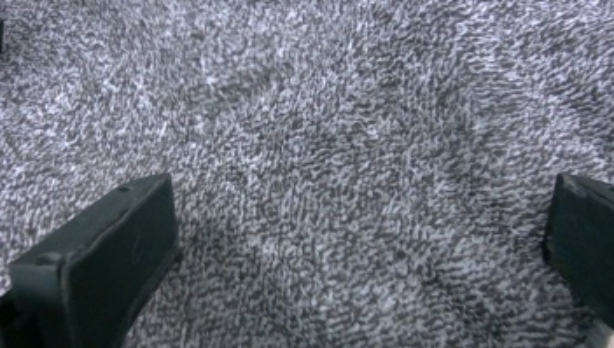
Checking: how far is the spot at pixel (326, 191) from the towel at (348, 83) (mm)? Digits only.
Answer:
31
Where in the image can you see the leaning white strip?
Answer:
Can't see any leaning white strip.
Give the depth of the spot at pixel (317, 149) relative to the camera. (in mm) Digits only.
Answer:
97
